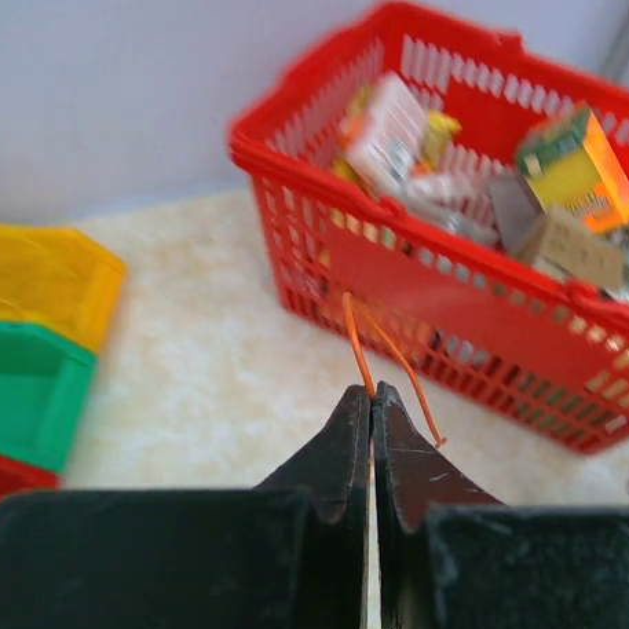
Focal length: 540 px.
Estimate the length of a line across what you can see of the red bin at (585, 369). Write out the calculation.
Actual span ~ 35.4 cm
Opposite edges: (452, 388), (588, 74)
Apparent span = sqrt((588 - 452)**2 + (388 - 74)**2) = 342 px
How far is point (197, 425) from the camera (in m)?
0.529
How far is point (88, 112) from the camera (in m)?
0.582
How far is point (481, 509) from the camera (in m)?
0.034
